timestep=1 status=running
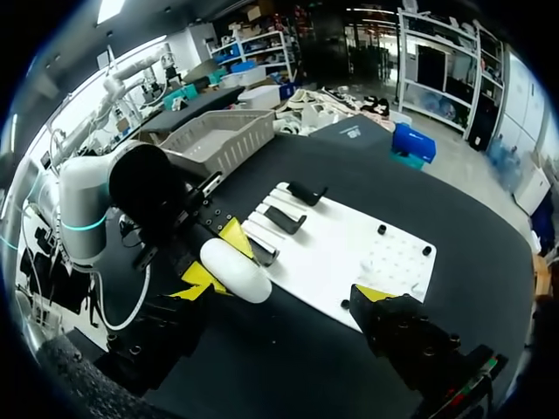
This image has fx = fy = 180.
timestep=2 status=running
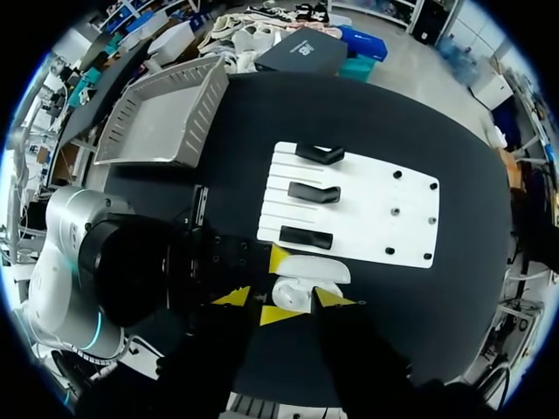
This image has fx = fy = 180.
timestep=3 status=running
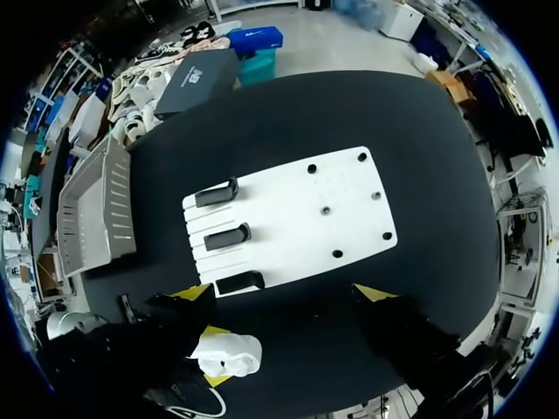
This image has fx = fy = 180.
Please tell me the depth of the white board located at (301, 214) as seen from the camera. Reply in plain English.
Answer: Approximately 24.7 cm.
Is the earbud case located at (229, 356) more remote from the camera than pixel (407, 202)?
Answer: No
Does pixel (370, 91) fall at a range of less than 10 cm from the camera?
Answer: No
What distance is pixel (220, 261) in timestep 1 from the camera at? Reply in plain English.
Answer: Pixel (220, 261) in timestep 1 sits about 10.6 cm away.
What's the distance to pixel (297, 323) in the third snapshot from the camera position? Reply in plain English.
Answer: Roughly 24.3 cm from the viewpoint.
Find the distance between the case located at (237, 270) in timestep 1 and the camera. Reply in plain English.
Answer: Somewhere near 10.3 cm.
